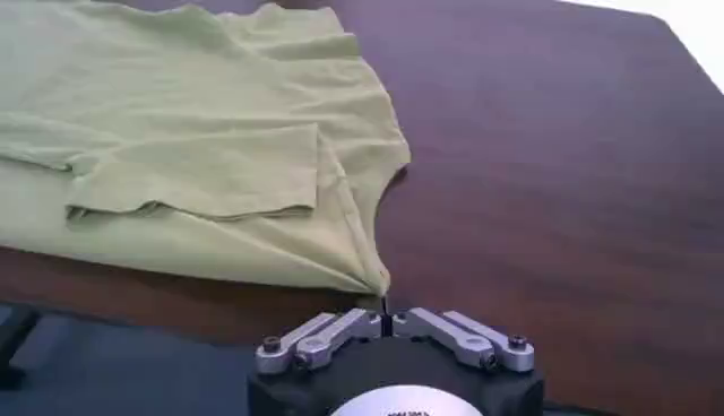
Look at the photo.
Tell me how far into the scene the spot at pixel (557, 83) sits, measured from the camera. Measure in mm. Leave out the unit. Answer: 414
Tell me how far into the scene the shirt seen at (192, 124) sits, measured from the camera. Measure in mm. Leave out the unit. Answer: 315
Tell me how far into the scene the spot at pixel (24, 101) sits, measured from the camera. Measure in mm. Leave out the unit. Answer: 319
Tell me how far into the scene the spot at pixel (625, 254) sits, measured from the camera. Measure in mm. Leave out the unit. Answer: 273
Tell me how far into the scene the spot at pixel (387, 33) sits, measured from the camera. Measure in mm. Leave out the unit. Answer: 451
